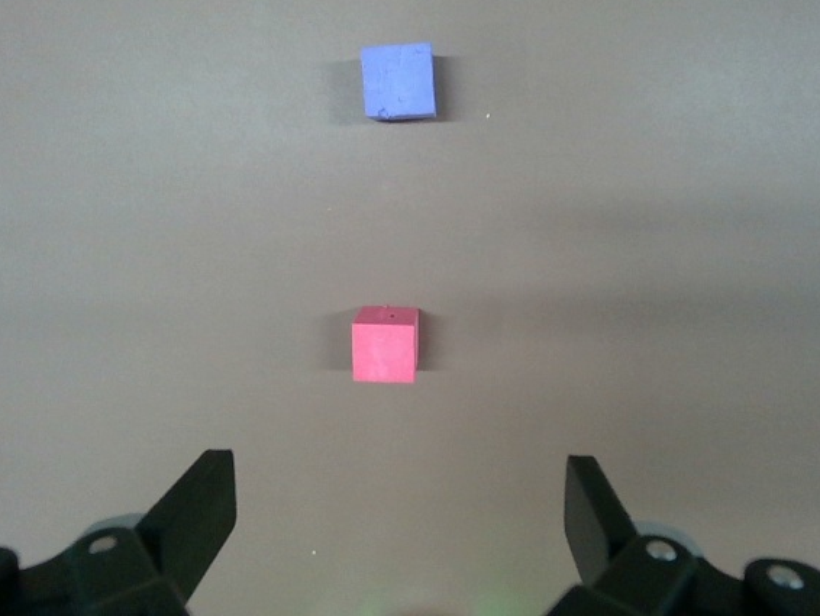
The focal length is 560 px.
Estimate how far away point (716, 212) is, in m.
0.562
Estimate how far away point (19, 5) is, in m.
0.538
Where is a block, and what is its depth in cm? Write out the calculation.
Location: (397, 71)
Opposite edges: (396, 46), (401, 119)
Apparent size = sqrt((401 - 396)^2 + (119 - 46)^2) = 73 px
True size: about 6.2 cm
Depth = focal length * true size / apparent size = 560 * 6.2 / 73 = 47.6 cm
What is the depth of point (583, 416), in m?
0.612
